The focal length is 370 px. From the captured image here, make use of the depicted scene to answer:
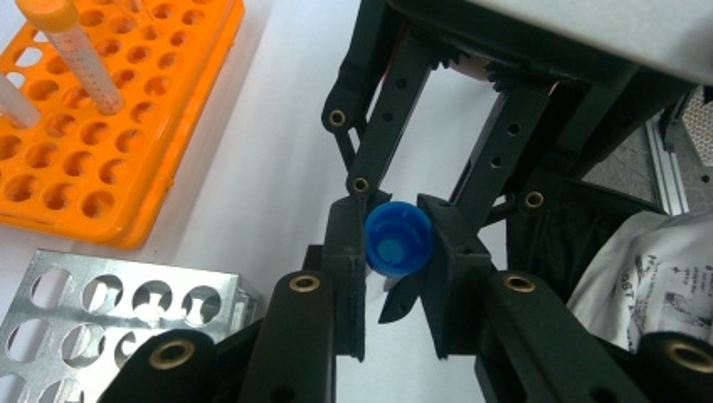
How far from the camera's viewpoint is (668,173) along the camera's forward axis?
1.075 meters

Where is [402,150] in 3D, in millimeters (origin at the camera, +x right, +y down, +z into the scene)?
(39, -43, 306)

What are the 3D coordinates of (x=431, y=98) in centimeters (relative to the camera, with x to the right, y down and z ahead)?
(6.7, -9.3, 32.8)

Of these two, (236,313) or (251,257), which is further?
(251,257)

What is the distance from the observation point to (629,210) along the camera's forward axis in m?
0.431

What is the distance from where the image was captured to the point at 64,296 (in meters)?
0.171

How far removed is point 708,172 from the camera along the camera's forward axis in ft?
3.583

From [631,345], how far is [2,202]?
0.476 metres

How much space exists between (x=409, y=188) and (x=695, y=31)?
21.7cm

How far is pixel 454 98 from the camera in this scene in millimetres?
331

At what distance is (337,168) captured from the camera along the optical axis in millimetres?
292

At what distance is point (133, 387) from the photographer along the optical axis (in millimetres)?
51

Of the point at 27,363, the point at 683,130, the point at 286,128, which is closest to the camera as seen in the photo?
the point at 27,363

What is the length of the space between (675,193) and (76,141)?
1376 millimetres

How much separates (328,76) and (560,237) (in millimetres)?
310

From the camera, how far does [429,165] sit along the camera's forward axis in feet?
0.995

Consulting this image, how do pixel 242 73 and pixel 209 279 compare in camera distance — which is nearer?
pixel 209 279
